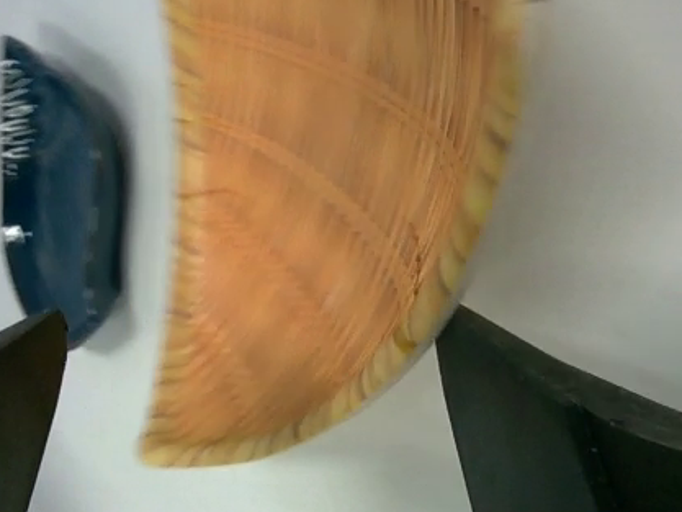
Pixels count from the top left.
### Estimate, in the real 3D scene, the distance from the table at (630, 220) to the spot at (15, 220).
Just about 0.371 meters.

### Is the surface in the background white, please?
Yes, the background surface is white.

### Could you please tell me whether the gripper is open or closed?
It looks open.

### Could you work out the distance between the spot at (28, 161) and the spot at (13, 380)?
Roughly 0.326 meters in a straight line.

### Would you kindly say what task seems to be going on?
The gripper seems to be reaching for or handling an orange, woven-looking item with a yellowish rim, though the exact task isn't clear.

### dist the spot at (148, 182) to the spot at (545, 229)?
I'd say 0.229 meters.

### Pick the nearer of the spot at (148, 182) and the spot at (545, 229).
The spot at (545, 229) is closer.

